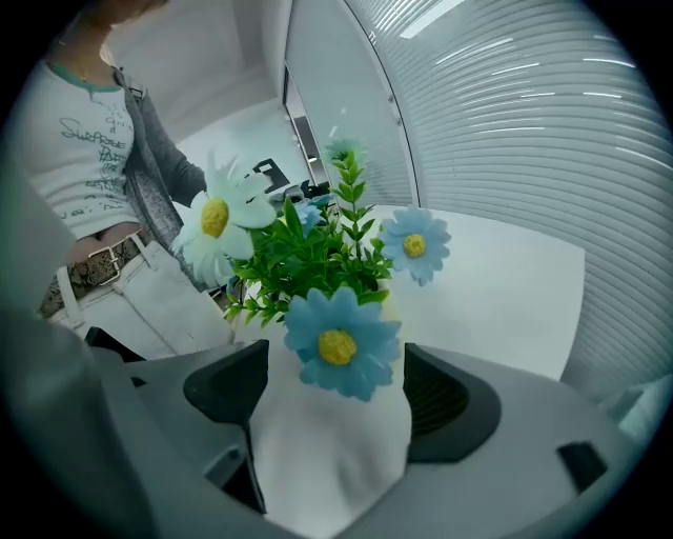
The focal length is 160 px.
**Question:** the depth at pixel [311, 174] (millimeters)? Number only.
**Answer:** 2155

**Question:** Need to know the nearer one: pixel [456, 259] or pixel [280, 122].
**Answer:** pixel [456, 259]

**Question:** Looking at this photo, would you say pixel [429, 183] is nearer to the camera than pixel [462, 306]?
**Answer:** no

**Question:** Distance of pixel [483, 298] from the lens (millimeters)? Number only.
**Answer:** 152

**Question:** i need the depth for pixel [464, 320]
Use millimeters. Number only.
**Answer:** 142

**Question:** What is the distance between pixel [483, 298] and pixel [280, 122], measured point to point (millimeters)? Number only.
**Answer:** 2856

